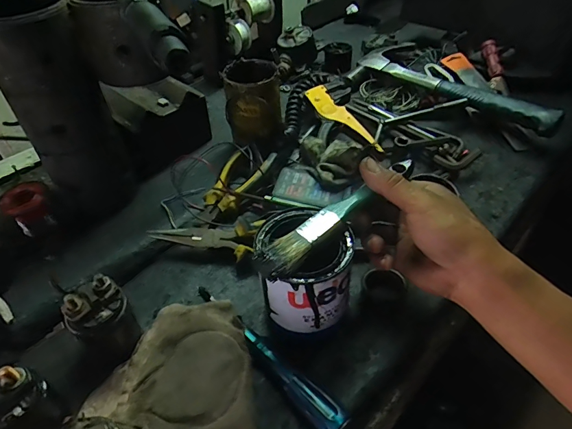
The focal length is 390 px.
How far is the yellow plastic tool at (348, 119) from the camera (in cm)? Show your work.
Edge pixels: (314, 86), (380, 152)
True span parallel to the image plane ≈ 13.1 cm
Span in pixels = sqrt((380 - 314)^2 + (152 - 86)^2) = 93 px
Depth = focal length * true span / span in pixels = 390 * 13.1 / 93 = 54.9 cm
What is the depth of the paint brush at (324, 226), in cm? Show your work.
Edge pixels: (259, 273), (412, 171)
True span parallel to the image plane ≈ 15.9 cm
Span in pixels = sqrt((412 - 259)^2 + (273 - 171)^2) = 184 px
Depth = focal length * true span / span in pixels = 390 * 15.9 / 184 = 33.7 cm
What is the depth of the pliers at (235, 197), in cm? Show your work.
Edge pixels: (273, 152), (210, 224)
True span parallel to the image plane ≈ 12.1 cm
Span in pixels = sqrt((273 - 210)^2 + (224 - 152)^2) = 96 px
Depth = focal length * true span / span in pixels = 390 * 12.1 / 96 = 49.2 cm
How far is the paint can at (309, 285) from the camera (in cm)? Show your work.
Edge pixels: (303, 209), (303, 336)
True span parallel to the image plane ≈ 11.6 cm
Span in pixels = 336 - 209 = 127 px
Depth = focal length * true span / span in pixels = 390 * 11.6 / 127 = 35.6 cm
